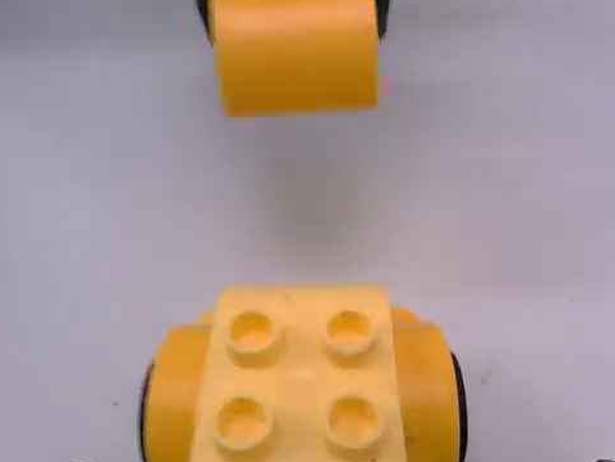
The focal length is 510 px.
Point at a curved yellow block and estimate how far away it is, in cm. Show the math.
Position in the image: (295, 52)
Endpoints: (216, 54), (376, 54)
Size in the image = 376 - 216 = 160 px
Actual size ~ 3.3 cm
Depth = focal length * actual size / size in the image = 510 * 3.3 / 160 = 10.5 cm
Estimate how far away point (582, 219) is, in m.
0.171
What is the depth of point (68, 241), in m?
0.160
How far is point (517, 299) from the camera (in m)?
0.148
